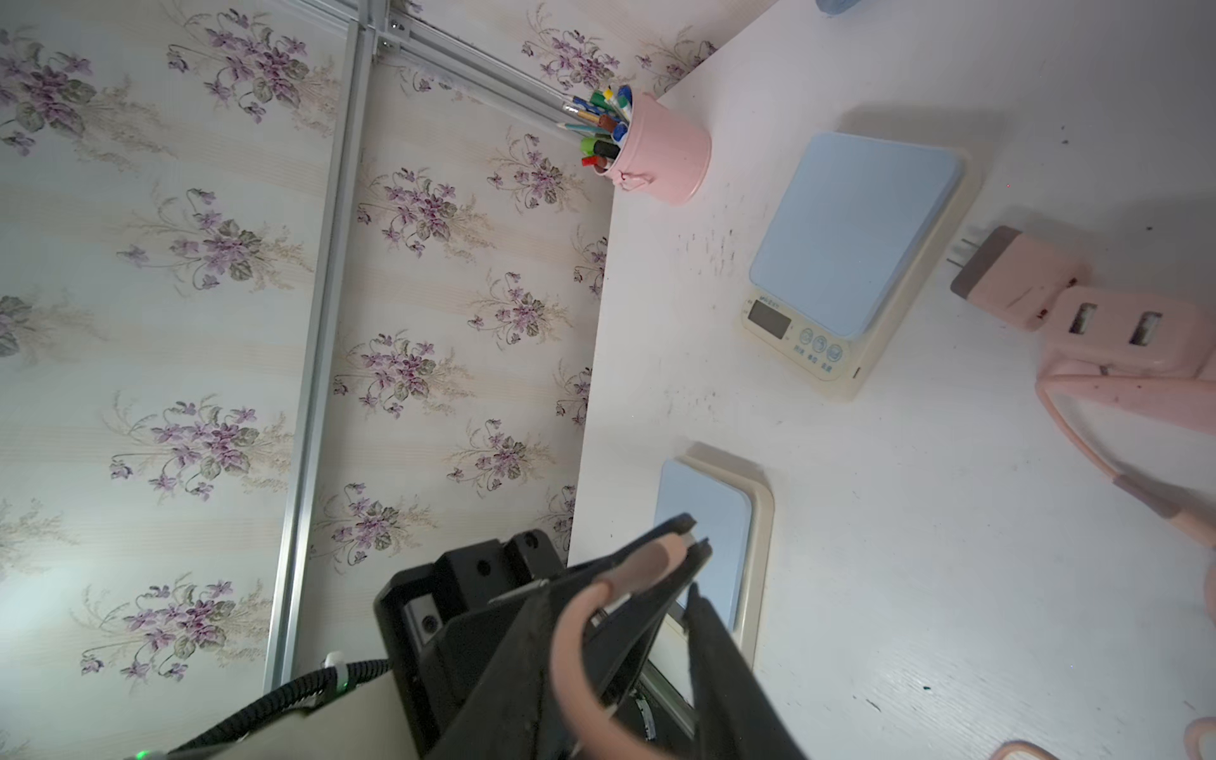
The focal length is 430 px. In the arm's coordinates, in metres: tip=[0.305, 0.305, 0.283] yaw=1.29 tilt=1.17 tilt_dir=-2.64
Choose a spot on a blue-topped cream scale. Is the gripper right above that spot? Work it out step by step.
Blue-topped cream scale: at (876, 201)
Where the gripper would land: (1048, 548)
Gap right in the image ≈ -0.043 m
Gap up in the image ≈ 0.214 m
Image right, in the arm's axes = (cos(yaw), sin(yaw)) = (cos(1.29), sin(1.29)) = (0.277, 0.961)
Image up, in the arm's axes = (-sin(yaw), cos(yaw)) = (-0.961, 0.277)
Move = gap right × image right + gap up × image up = -0.043 × (0.277, 0.961) + 0.214 × (-0.961, 0.277) = (-0.218, 0.018) m
New position = tip + move = (0.305, 0.305) + (-0.218, 0.018) = (0.087, 0.323) m
Length of the move = √((-0.218)² + 0.018²) = 0.219 m
Lined up (within 0.02 m)? 0.219 ≥ 0.02, so no
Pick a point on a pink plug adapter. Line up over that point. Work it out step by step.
Pink plug adapter: at (1015, 275)
Where the gripper would land: (1048, 548)
Gap right in the image ≈ 0.018 m (as if seen from straight overhead; perspective puts the point's pixel left of the landing spot)
Gap up in the image ≈ 0.137 m
Image right, in the arm's axes = (cos(yaw), sin(yaw)) = (cos(1.29), sin(1.29)) = (0.277, 0.961)
Image up, in the arm's axes = (-sin(yaw), cos(yaw)) = (-0.961, 0.277)
Move = gap right × image right + gap up × image up = 0.018 × (0.277, 0.961) + 0.137 × (-0.961, 0.277) = (-0.127, 0.055) m
New position = tip + move = (0.305, 0.305) + (-0.127, 0.055) = (0.178, 0.360) m
Length of the move = √((-0.127)² + 0.055²) = 0.138 m
Lined up before moving (within 0.02 m)? 0.138 ≥ 0.02, so no
